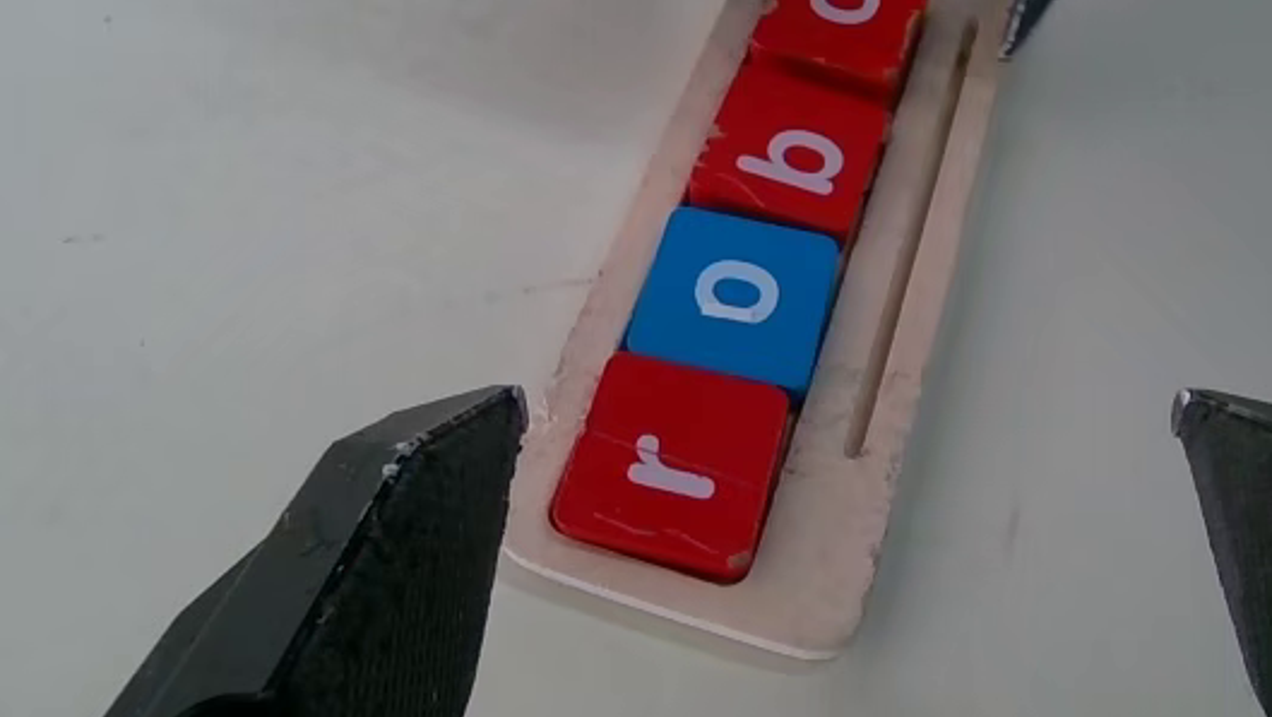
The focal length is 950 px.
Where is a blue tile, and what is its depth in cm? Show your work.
Position in the image: (736, 287)
Edge pixels: (651, 270), (824, 322)
Apparent span = sqrt((824 - 651)^2 + (322 - 270)^2) = 181 px
Real span ≈ 3.1 cm
Depth = focal length * real span / apparent span = 950 * 3.1 / 181 = 16.3 cm
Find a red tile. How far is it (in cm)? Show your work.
Position in the image: (674, 460)
Edge pixels: (579, 436), (771, 492)
Apparent span = sqrt((771 - 579)^2 + (492 - 436)^2) = 200 px
Real span ≈ 3.1 cm
Depth = focal length * real span / apparent span = 950 * 3.1 / 200 = 14.7 cm
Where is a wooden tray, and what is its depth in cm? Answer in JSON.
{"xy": [797, 605], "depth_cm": 14.2}
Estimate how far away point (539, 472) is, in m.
0.149
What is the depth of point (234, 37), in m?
0.196
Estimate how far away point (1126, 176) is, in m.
0.190
